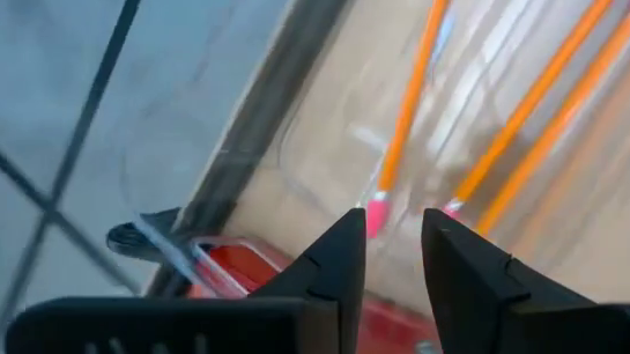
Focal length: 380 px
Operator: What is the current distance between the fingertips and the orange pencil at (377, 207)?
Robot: Around 0.124 metres.
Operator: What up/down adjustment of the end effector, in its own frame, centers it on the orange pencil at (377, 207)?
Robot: 0.050 metres down.
